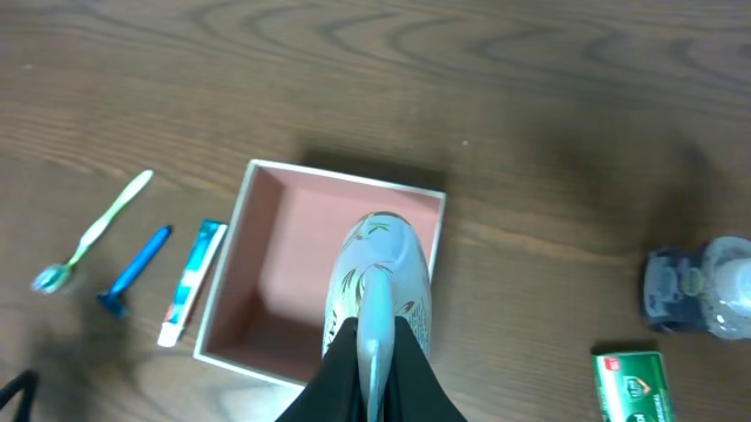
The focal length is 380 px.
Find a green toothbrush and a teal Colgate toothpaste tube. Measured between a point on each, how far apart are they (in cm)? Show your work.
Green toothbrush: pixel (51, 280), depth ≈ 44.9 cm
Teal Colgate toothpaste tube: pixel (212, 230), depth ≈ 44.9 cm
Difference across the image ≈ 20.3 cm
Depth difference = 44.9 − 44.9 = 0.0 cm
Total distance = √(difference across the image² + depth difference²) = √(20.3² + 0.0²) = 20.3 cm
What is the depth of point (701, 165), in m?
0.407
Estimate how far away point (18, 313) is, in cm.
46.4
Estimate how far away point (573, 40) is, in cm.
45.8
